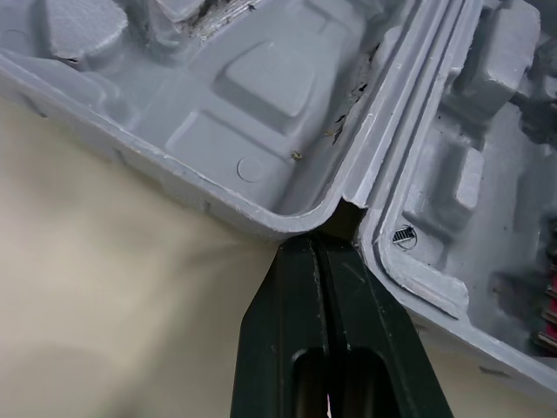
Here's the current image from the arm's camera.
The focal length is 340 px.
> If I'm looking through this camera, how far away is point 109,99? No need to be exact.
0.08 m
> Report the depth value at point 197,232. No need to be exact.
0.09 m
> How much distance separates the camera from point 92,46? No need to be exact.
0.09 m
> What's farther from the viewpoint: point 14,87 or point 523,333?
Point 523,333
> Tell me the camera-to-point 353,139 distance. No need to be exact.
0.09 m
